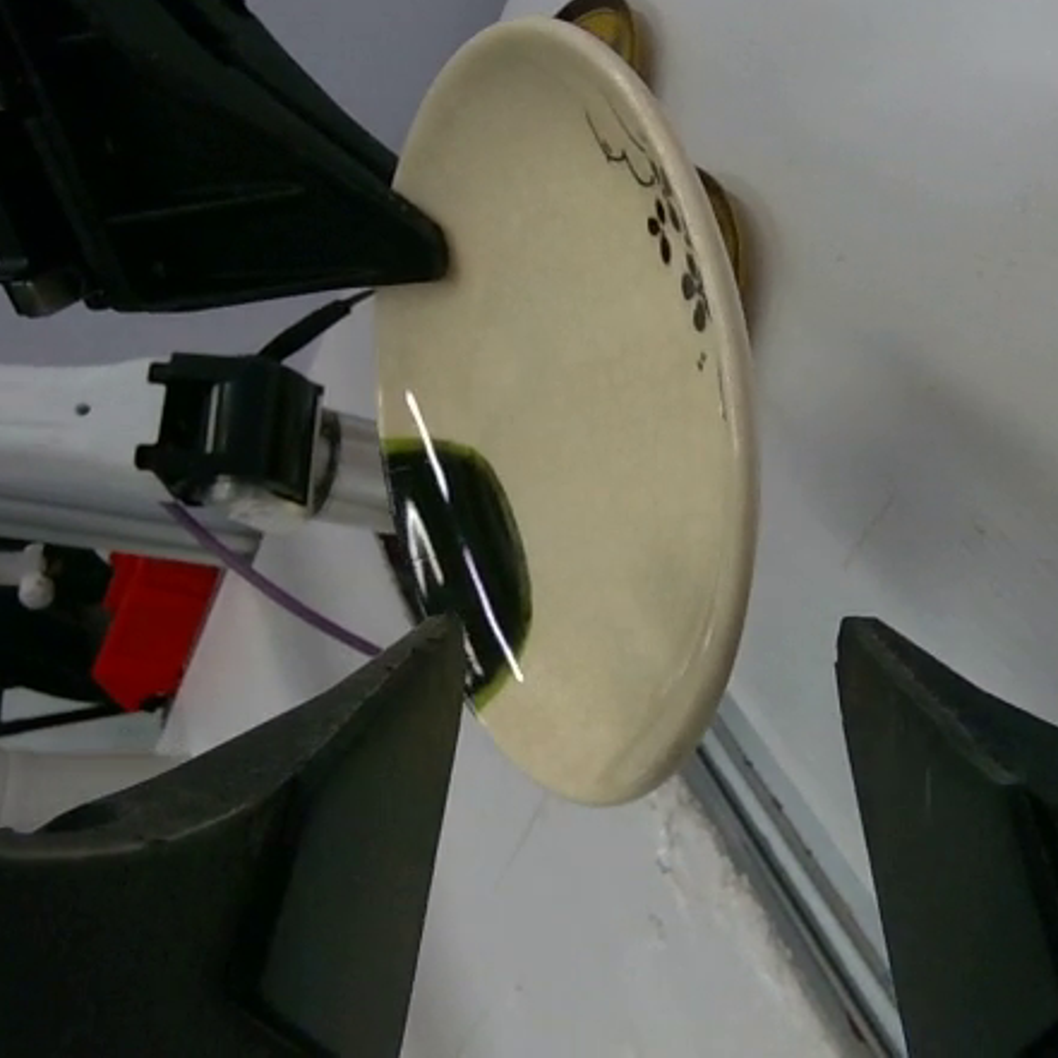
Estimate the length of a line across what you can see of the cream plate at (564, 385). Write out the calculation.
Actual span ≈ 14.5 cm
Opposite edges: (541, 21), (590, 802)
Span in the image = sqrt((590 - 541)^2 + (802 - 21)^2) = 783 px
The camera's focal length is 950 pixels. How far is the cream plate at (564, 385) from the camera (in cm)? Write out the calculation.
Depth = focal length * actual span / span in the image = 950 * 14.5 / 783 = 17.6 cm
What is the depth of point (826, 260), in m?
0.38
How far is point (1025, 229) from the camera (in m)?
0.31
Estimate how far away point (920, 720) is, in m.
0.10
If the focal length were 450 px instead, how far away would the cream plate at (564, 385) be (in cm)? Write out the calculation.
Depth = focal length * actual span / span in the image = 450 * 14.5 / 783 = 8.3 cm
